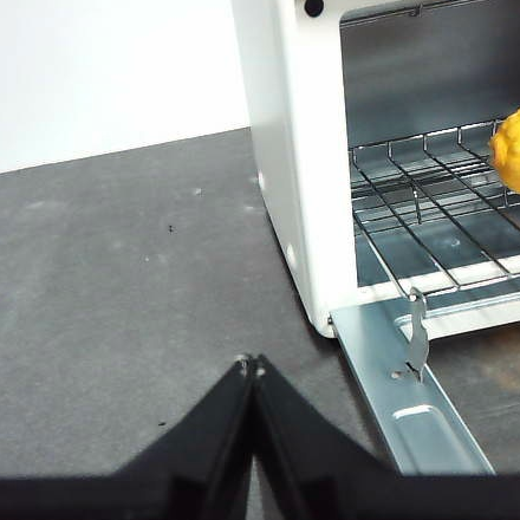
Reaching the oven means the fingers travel 10.5 cm right, 5.6 cm up and 35.5 cm forward.
